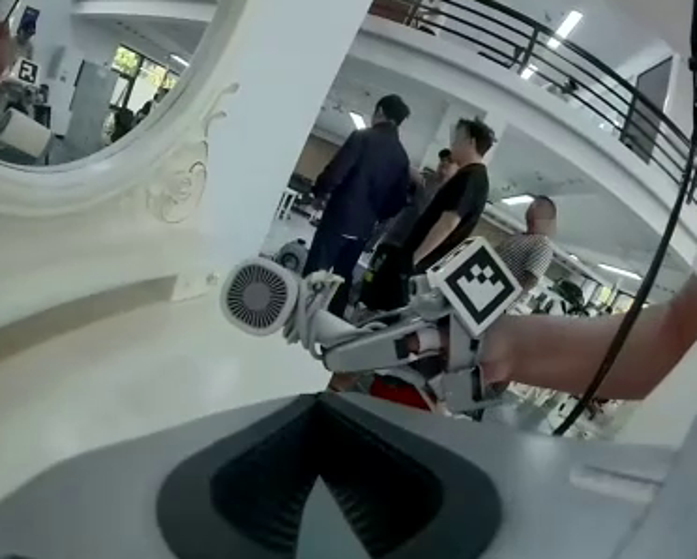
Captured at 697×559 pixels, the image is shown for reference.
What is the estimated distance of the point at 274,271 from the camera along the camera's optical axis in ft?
0.854

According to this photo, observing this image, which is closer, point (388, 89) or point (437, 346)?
point (437, 346)

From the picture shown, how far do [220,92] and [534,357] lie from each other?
2.048ft

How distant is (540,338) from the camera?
0.904 ft

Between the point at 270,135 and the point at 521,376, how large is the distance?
79.6 centimetres

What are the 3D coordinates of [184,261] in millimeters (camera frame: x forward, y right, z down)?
(443, -286, -29)

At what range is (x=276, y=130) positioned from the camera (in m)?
0.749

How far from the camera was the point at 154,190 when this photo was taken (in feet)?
1.355

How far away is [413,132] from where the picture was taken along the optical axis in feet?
13.181

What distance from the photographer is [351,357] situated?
0.906ft

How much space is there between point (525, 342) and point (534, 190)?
491.4 cm

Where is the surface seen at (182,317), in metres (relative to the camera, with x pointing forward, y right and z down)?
(0.452, -0.295, 0.073)

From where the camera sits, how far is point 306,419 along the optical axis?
96 mm

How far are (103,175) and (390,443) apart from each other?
0.464 m

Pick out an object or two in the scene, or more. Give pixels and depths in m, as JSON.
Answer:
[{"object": "dryer", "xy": [259, 295], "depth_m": 0.261}]

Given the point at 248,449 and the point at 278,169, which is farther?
the point at 278,169

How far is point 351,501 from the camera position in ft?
0.291

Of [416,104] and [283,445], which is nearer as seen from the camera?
[283,445]
